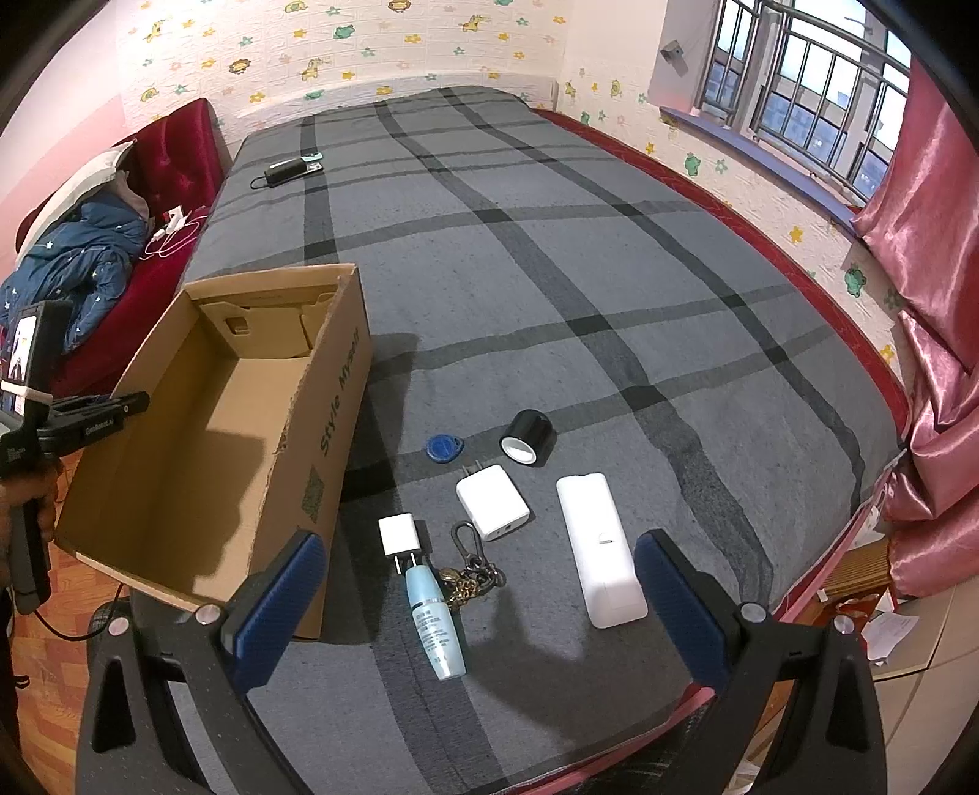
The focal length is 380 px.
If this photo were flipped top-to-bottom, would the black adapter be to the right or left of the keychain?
left
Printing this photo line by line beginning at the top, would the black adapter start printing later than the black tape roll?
no
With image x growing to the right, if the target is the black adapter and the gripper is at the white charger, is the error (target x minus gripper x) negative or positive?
negative
